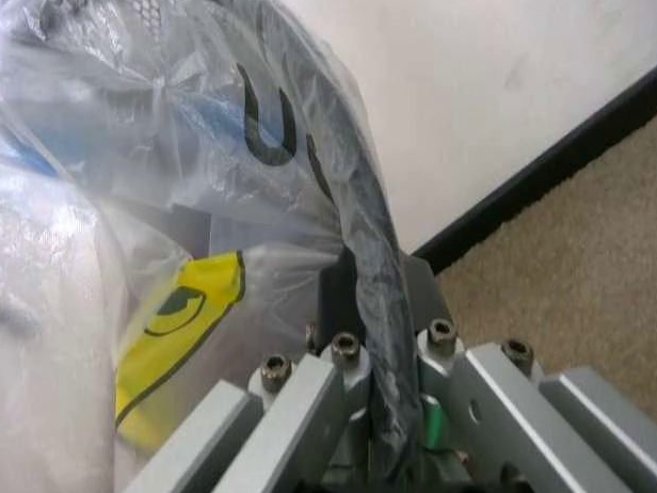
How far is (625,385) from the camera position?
0.335 meters

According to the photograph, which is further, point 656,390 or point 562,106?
point 562,106

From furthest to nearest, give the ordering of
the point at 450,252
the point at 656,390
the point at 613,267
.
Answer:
the point at 450,252
the point at 613,267
the point at 656,390

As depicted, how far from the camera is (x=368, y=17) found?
1.105 feet

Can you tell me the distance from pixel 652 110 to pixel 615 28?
0.380 ft

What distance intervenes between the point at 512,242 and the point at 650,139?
18.4 cm

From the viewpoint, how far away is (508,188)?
45.7cm

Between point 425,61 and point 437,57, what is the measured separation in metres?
0.014

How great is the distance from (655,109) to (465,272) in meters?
0.274

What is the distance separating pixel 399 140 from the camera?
404 mm

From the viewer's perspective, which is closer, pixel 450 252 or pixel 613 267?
pixel 613 267

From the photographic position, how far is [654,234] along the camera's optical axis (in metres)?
0.382

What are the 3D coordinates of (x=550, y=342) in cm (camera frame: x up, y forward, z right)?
(-8.2, 39.3, 25.4)

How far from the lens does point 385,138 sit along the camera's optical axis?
0.400 m

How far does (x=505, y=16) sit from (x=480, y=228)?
0.206 metres

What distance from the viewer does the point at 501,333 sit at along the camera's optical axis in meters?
0.426

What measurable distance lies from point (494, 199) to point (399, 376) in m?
0.432

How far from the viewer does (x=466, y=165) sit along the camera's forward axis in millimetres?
436

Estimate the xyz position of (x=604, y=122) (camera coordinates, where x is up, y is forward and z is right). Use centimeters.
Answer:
(11.7, 43.1, 34.5)

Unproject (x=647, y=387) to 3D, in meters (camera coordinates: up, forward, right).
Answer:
(-0.101, 0.326, 0.304)

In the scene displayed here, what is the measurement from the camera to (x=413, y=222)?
1.529 feet

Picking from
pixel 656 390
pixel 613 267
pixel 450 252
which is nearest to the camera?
pixel 656 390
